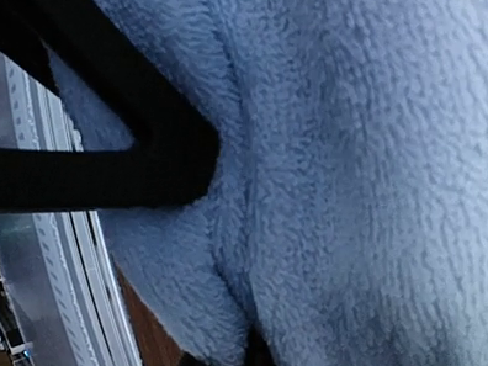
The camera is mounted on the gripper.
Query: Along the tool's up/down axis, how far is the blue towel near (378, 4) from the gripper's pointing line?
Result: 8.1 cm up
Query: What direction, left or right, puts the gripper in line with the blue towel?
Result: Right
